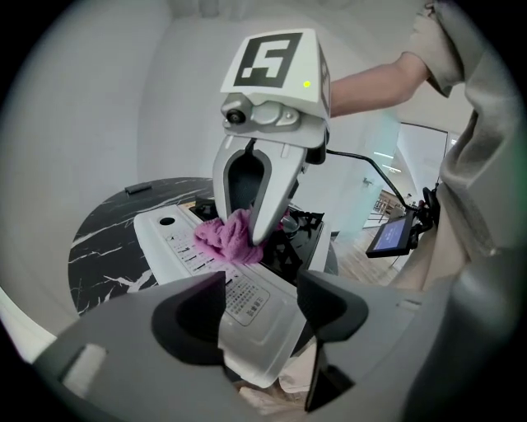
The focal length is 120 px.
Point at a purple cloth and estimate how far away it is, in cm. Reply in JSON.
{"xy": [226, 242], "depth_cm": 12.1}
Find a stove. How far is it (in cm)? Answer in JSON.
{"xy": [299, 229], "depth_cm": 23.2}
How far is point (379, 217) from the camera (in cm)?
284.5
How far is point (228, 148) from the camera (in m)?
0.135
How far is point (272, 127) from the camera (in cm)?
10.9
